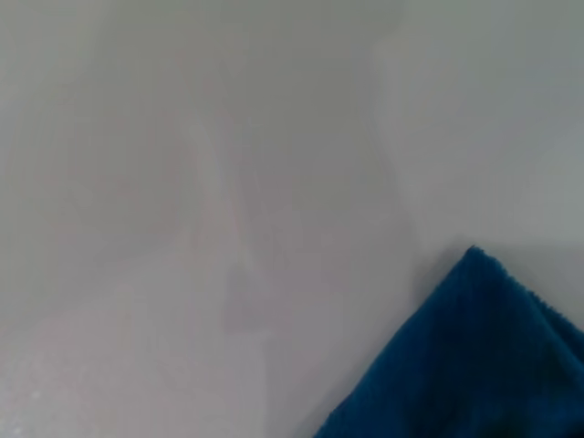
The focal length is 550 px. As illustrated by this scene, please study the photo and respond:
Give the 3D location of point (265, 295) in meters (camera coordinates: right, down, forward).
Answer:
(-0.011, 0.025, 0.186)

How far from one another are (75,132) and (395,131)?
0.114 m

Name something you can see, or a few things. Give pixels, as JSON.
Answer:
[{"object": "rag", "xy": [474, 364]}]

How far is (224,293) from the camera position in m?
0.186

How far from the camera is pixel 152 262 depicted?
0.611 ft

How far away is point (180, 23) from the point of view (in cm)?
20.7

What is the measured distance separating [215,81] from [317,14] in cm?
4.8

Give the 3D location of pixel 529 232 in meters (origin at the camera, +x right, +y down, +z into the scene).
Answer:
(0.083, 0.004, 0.200)

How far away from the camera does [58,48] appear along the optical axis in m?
0.200

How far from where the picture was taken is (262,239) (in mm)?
191

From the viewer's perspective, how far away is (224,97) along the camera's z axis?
20.2cm

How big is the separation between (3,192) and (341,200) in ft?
0.378

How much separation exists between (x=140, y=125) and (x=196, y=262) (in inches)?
2.10

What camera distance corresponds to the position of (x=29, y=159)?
0.191 meters

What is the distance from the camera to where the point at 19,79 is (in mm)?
197
